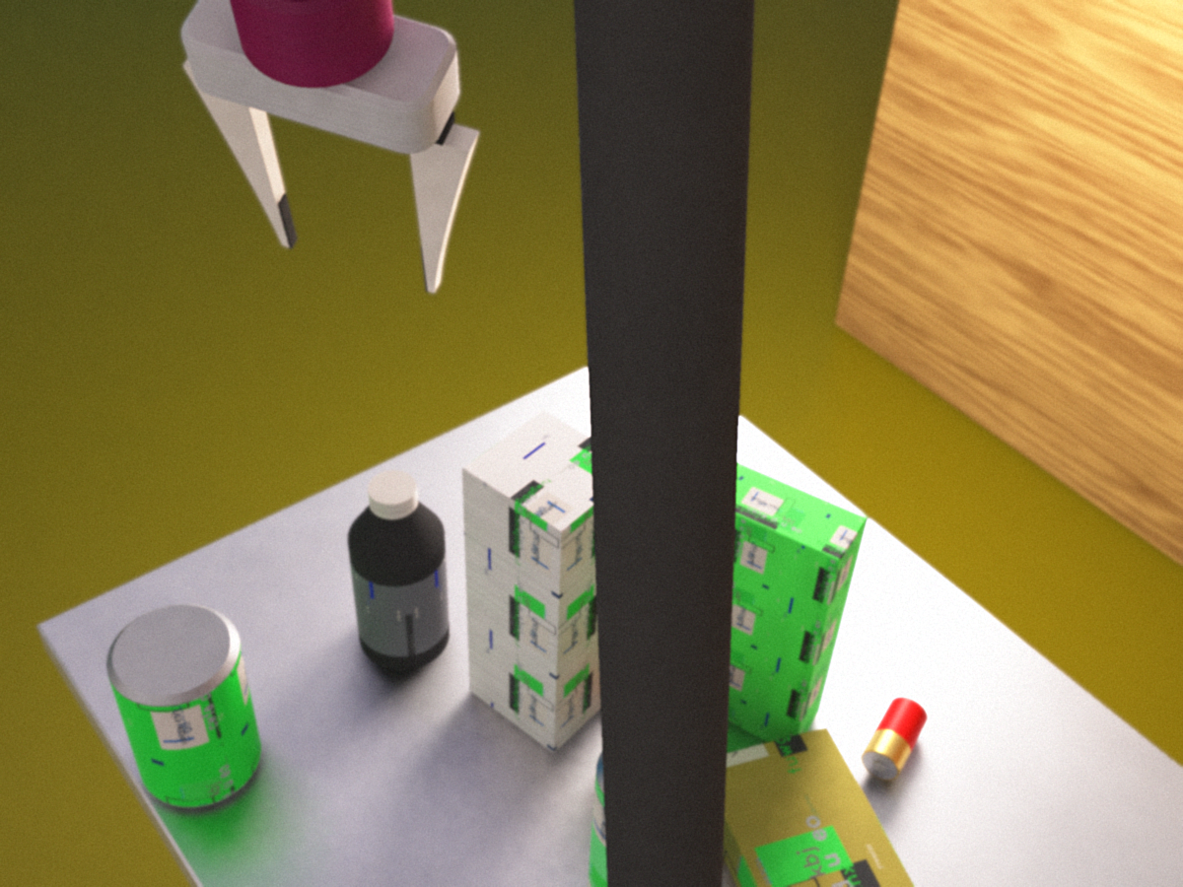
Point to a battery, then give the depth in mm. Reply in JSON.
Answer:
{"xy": [894, 738], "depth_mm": 856}

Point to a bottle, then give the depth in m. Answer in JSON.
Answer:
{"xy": [399, 576], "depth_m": 0.848}

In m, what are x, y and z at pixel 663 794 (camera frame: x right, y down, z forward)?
(0.023, 0.112, 0.435)

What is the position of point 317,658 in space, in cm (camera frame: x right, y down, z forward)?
(-18.4, 14.5, 91.6)

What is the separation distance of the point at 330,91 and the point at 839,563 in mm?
391

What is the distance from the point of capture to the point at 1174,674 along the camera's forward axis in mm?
1901

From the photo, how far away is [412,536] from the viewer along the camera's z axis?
2.773ft

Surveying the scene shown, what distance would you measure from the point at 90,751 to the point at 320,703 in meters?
0.99

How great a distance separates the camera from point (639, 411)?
1.158 feet

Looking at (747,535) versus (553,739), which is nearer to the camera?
(747,535)

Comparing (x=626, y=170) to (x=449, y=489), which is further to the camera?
(x=449, y=489)

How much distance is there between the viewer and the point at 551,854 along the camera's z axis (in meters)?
0.82

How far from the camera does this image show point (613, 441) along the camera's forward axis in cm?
36.3

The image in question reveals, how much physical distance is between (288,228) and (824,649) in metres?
0.41

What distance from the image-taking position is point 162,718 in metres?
0.76

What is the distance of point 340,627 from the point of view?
36.89 inches

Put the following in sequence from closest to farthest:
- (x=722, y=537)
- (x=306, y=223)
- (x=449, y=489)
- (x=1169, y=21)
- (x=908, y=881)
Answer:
(x=722, y=537), (x=908, y=881), (x=449, y=489), (x=1169, y=21), (x=306, y=223)

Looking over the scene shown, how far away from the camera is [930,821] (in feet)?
2.77

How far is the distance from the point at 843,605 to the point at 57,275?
2.04m
